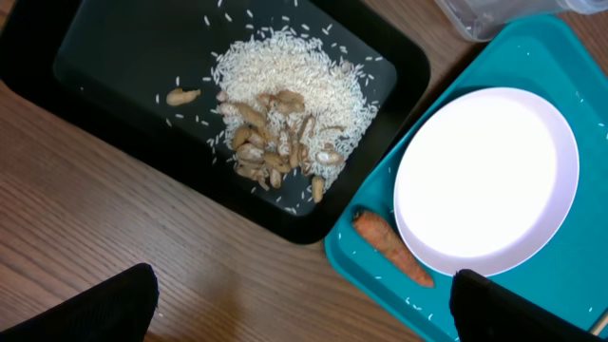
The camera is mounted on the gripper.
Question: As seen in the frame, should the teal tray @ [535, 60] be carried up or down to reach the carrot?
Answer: down

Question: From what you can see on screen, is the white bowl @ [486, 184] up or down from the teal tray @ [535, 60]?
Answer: down

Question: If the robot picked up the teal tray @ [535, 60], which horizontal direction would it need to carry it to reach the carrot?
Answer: left

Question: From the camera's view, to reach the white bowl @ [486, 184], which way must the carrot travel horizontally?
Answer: right

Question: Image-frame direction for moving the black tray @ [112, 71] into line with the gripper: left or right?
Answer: right

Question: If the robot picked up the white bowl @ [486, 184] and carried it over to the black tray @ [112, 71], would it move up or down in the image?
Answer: up

